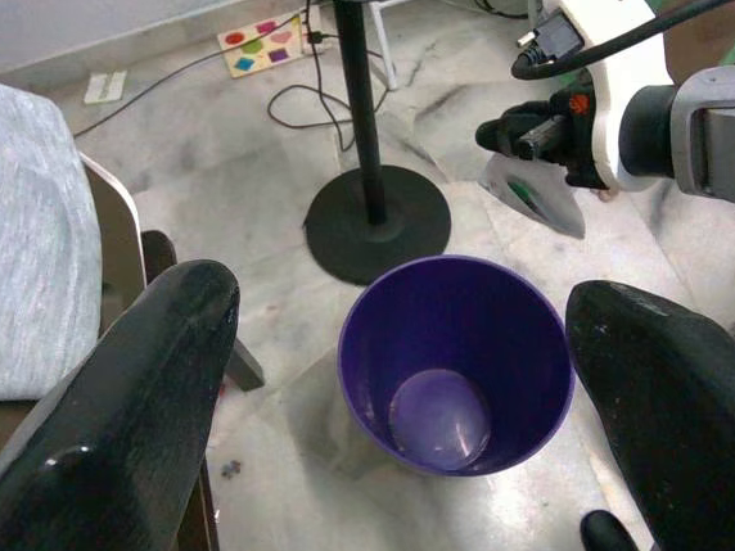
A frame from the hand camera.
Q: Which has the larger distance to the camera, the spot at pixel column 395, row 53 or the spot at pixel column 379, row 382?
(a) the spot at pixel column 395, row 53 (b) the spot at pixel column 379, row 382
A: (a)
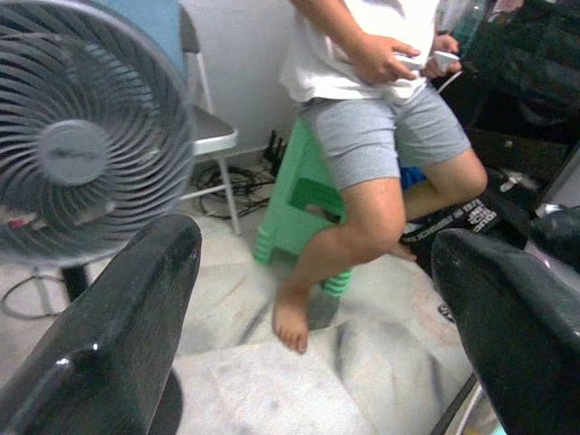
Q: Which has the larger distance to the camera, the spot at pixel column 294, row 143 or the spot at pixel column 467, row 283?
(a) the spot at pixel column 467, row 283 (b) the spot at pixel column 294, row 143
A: (b)
